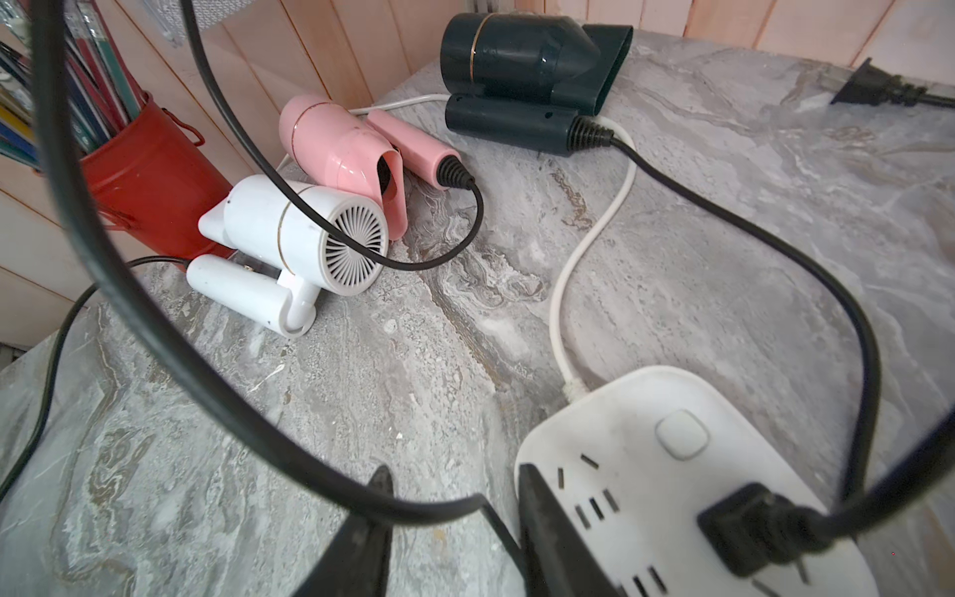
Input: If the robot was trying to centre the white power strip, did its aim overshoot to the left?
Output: yes
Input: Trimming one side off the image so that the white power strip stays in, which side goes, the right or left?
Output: left
